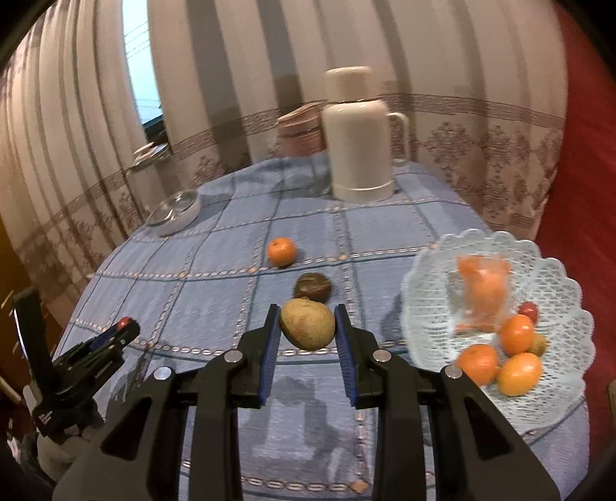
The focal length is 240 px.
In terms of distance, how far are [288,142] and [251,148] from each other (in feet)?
0.620

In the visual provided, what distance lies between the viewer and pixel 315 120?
37.6cm

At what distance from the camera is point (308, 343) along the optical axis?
10.8cm

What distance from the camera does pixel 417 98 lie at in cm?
47.5

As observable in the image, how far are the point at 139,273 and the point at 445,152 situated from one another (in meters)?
0.759

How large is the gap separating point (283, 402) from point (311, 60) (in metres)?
0.635

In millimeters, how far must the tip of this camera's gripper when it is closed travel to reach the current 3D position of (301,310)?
19

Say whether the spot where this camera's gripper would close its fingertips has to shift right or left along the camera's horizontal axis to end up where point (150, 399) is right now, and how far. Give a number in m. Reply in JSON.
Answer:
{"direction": "left", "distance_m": 0.050}

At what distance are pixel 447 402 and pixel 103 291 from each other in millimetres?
527

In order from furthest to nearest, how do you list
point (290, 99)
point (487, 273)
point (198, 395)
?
point (290, 99) → point (487, 273) → point (198, 395)

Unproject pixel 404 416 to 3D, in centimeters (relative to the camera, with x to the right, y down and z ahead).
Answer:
(2.7, 4.4, 4.9)

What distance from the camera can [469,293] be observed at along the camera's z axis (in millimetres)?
189

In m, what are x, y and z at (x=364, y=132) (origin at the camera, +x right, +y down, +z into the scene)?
(0.097, -0.195, 0.344)

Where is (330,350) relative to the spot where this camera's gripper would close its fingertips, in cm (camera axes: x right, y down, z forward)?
(2.3, 5.6, 8.3)

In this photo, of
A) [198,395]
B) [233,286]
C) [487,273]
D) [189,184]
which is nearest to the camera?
[198,395]

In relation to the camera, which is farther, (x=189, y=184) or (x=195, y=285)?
(x=189, y=184)

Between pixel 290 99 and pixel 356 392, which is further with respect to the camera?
pixel 290 99

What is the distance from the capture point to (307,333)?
107 millimetres

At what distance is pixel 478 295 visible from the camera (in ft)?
0.581

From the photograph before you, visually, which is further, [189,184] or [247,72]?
[189,184]

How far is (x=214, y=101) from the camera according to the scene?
521 millimetres

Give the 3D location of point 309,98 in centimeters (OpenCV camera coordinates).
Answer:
(1.1, -36.8, 47.9)

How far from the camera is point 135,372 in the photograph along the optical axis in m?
0.212

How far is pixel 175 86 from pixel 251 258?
530 millimetres

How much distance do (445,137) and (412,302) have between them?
1.713ft

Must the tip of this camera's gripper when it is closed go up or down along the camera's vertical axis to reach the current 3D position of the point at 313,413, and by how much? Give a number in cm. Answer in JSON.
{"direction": "down", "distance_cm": 9.7}

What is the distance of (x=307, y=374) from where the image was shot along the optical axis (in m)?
0.196
